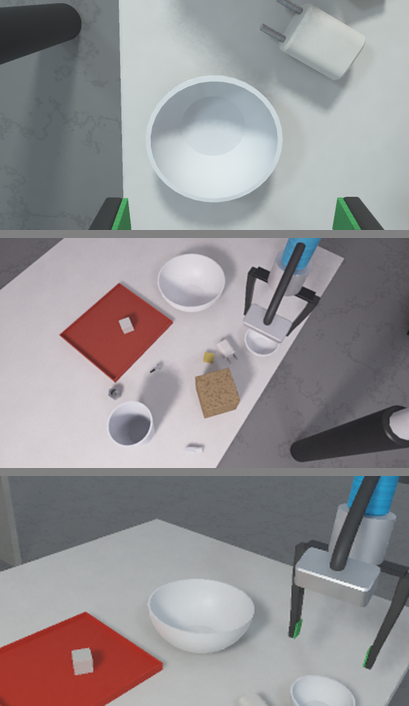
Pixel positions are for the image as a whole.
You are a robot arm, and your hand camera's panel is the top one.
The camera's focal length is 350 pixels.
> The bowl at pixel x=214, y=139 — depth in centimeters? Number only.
25.1
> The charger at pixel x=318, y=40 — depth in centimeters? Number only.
20.8
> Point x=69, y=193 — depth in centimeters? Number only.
102.9
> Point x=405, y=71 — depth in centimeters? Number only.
23.9
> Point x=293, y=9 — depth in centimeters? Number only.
21.2
